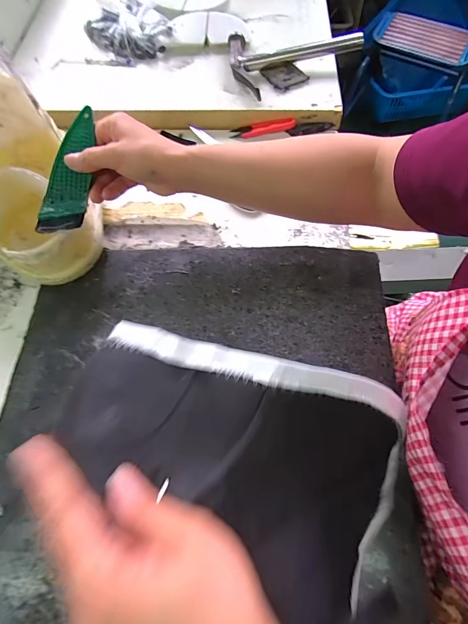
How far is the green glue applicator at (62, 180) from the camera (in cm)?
35.3
